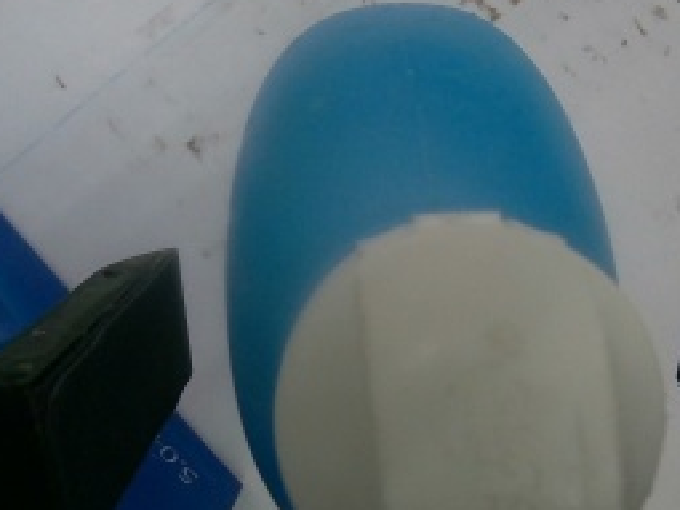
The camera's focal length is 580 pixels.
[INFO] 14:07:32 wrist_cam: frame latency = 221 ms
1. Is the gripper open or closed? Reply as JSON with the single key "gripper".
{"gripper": "open"}
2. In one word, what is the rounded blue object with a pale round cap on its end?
Bottle
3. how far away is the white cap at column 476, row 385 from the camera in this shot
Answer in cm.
~4.0 cm
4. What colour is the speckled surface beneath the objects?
The surface is white.
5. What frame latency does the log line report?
The log reports a frame latency of 221 ms.
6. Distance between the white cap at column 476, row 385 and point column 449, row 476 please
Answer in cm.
~0.6 cm
